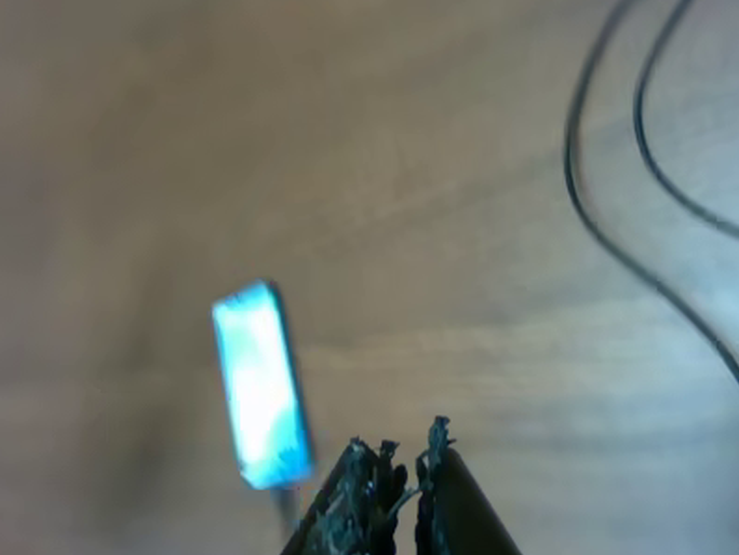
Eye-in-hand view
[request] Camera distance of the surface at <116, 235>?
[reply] 67.5 centimeters
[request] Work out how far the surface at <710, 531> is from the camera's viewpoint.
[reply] 33.1 centimeters
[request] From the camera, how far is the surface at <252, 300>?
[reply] 53.9 centimeters
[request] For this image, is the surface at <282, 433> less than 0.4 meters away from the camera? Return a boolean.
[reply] False
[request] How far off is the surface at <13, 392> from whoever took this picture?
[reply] 76.2 centimeters
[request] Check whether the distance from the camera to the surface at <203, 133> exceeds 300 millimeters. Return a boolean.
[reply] True
